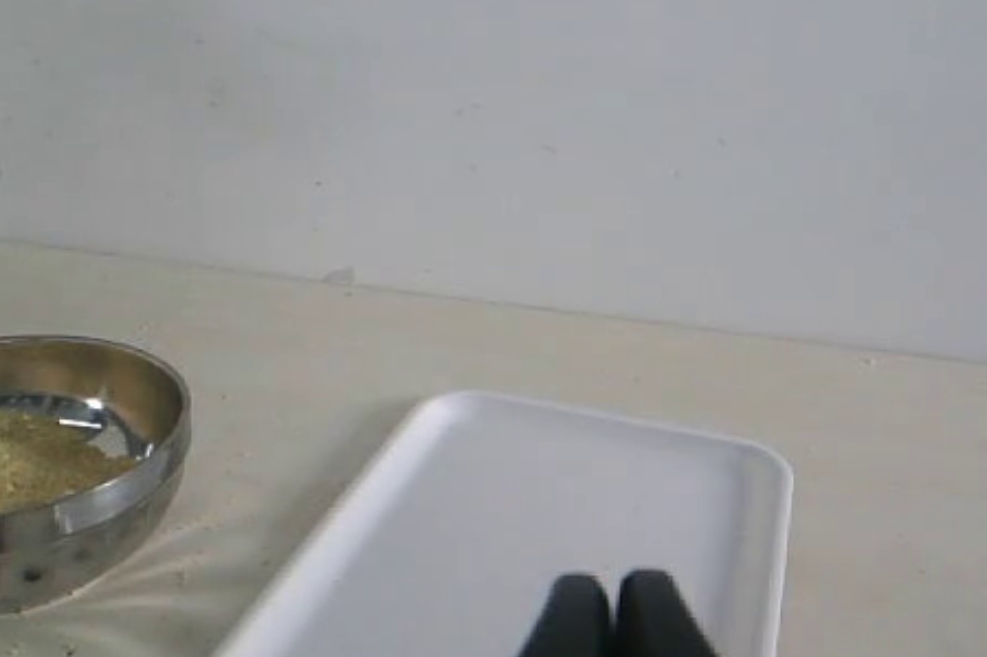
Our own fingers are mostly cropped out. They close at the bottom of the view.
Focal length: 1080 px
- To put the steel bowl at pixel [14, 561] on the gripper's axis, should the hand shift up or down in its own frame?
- down
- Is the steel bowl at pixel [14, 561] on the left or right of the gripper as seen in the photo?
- left
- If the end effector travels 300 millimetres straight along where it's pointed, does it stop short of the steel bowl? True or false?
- false
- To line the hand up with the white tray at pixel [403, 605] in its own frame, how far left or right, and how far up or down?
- left by 84 millimetres and down by 173 millimetres
